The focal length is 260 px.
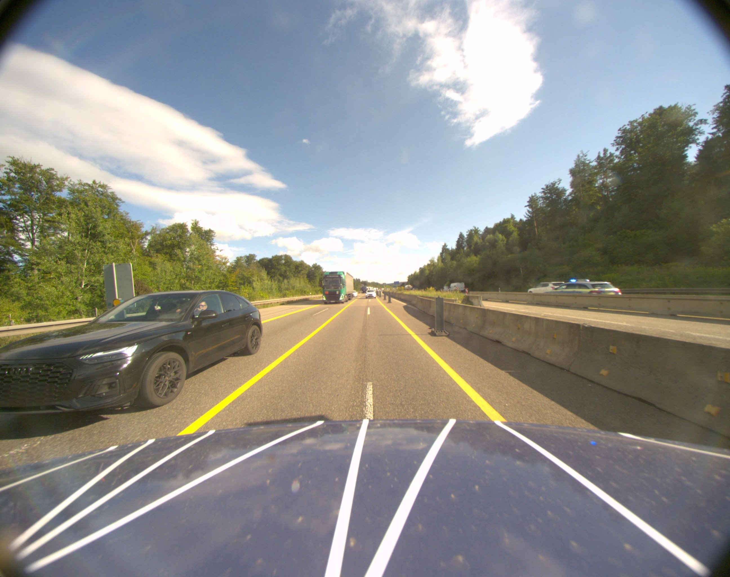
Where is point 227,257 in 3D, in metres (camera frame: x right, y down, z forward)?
(-39.70, -9.70, 73.15)

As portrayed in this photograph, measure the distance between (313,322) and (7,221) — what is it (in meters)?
56.3

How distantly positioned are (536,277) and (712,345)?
44.2 metres

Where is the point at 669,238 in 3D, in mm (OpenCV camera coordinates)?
(43213, -7564, 36618)

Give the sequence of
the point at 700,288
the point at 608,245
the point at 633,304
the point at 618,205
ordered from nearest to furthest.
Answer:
the point at 633,304 < the point at 700,288 < the point at 608,245 < the point at 618,205

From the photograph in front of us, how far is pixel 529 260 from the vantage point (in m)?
46.5

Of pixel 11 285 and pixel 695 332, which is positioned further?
pixel 11 285

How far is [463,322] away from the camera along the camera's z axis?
31.0 feet

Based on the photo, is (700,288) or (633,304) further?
(700,288)

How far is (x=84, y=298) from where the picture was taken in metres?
19.9

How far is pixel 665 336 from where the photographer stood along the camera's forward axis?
22.8 feet

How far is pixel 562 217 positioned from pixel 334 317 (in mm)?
89461

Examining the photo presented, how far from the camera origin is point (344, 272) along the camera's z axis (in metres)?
30.2

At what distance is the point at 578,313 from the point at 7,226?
68.6m

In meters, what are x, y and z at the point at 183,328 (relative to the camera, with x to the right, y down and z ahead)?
(-3.03, 0.61, 4.26)

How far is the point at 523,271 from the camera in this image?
45.2 meters

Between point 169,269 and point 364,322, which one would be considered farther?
point 169,269

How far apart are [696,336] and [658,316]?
4670mm

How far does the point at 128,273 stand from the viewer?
11565mm

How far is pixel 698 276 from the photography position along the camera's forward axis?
2414cm

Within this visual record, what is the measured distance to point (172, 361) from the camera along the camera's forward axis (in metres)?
3.91

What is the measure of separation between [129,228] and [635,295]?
82.0 m

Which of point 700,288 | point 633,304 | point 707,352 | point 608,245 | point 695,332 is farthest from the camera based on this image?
point 608,245
